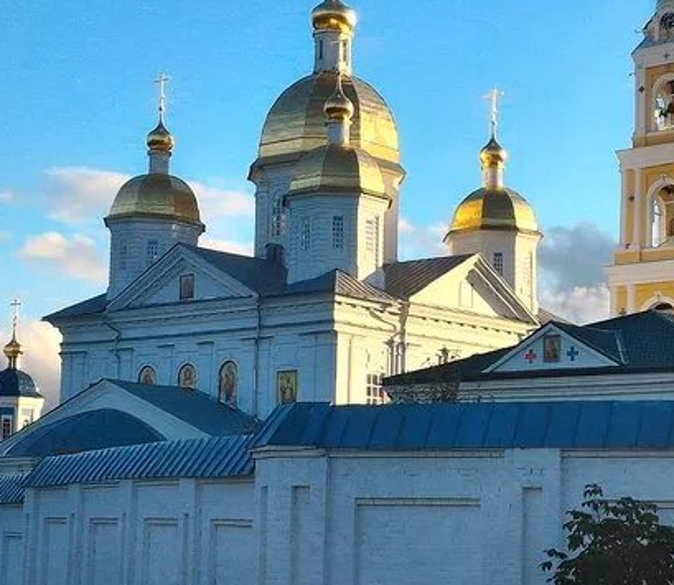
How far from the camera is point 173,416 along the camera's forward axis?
42745 millimetres

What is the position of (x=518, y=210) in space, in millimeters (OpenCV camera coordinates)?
(6072, -2763, 54112)

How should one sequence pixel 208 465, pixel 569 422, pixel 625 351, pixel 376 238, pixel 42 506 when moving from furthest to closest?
pixel 376 238
pixel 625 351
pixel 42 506
pixel 208 465
pixel 569 422

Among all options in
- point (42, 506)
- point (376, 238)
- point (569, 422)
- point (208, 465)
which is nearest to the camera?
point (569, 422)

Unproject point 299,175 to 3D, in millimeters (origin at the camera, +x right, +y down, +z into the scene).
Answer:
(-1071, -3315, 46033)

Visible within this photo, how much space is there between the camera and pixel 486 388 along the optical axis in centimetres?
3642

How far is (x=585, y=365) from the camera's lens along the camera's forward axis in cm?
3506

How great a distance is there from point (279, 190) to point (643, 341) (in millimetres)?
17910

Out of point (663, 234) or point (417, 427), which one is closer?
point (417, 427)

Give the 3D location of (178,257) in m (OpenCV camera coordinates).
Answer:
(-4.57, -1.00, 47.20)

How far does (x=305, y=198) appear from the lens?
45370 mm

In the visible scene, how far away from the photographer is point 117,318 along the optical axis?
48.8 m

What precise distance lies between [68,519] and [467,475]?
30.9 ft

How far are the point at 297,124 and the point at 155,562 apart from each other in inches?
1152

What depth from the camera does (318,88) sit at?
50145 mm

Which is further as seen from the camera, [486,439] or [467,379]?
[467,379]

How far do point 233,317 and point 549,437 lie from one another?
28740 mm

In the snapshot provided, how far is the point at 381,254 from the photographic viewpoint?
4596 cm

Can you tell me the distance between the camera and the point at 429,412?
59.8 feet

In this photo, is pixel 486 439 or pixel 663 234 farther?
pixel 663 234

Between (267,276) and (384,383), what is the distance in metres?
7.28

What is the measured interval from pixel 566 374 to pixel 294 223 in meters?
12.8

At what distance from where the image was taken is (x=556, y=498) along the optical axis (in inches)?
675
